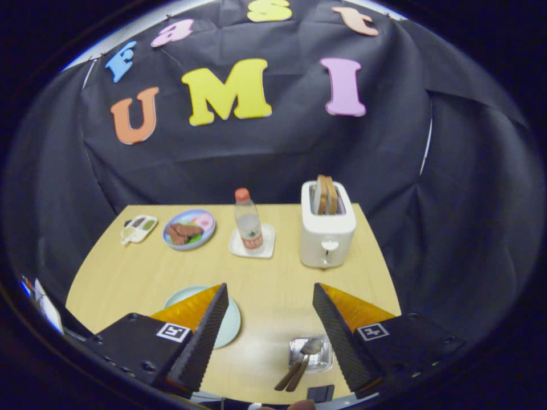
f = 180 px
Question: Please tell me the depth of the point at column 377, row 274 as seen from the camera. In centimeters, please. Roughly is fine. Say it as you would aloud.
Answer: Forty-one centimetres.

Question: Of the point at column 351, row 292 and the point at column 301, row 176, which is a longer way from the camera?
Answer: The point at column 301, row 176.

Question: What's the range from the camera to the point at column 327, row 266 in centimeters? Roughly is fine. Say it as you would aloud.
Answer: Forty-four centimetres.

